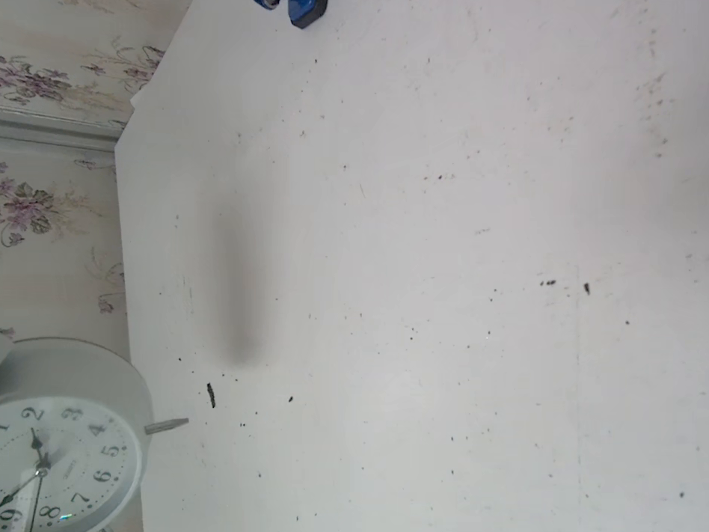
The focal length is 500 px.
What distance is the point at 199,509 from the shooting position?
55.0 cm

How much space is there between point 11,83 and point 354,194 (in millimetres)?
611

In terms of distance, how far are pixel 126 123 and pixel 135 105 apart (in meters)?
0.077

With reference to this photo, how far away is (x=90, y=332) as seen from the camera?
84.6cm

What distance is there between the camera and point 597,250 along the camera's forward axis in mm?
165

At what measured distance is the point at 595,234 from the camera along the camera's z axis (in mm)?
166

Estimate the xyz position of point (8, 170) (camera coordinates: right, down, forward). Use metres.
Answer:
(-0.470, -0.122, 0.839)

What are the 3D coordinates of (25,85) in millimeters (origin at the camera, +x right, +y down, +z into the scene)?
(-389, -203, 731)

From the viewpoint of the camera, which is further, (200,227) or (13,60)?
(13,60)

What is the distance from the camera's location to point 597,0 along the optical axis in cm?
16.7

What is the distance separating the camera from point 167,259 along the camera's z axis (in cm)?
62.7

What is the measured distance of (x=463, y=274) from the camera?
222 mm

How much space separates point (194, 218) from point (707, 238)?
0.487 meters

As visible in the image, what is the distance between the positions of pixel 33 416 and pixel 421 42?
325mm

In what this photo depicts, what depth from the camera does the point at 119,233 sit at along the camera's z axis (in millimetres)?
890

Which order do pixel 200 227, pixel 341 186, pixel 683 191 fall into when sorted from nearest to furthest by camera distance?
1. pixel 683 191
2. pixel 341 186
3. pixel 200 227

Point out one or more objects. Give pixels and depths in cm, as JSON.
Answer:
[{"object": "alarm", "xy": [27, 459], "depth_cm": 38.1}]

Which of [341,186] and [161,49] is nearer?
[341,186]
